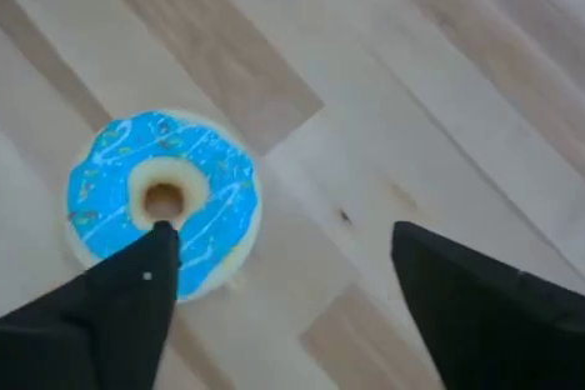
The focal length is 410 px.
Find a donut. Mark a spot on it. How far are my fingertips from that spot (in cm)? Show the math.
Where the fingertips would meet: at (287, 236), depth ~ 10.9 cm
Donut: at (163, 151), depth ~ 16.8 cm
Ahead = object depth - fingertip depth = 16.8 - 10.9 = 5.9 cm
Right of the fingertips ~ -4.6 cm
Down from the fingertips ~ -2.5 cm
Total distance = sqrt(ahead**2 + right**2 + down**2) = sqrt(5.9**2 + (-4.6)**2 + (-2.5)**2) = 7.9 cm
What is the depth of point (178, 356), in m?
0.17
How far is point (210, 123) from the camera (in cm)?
20.2
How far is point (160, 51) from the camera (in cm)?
20.8
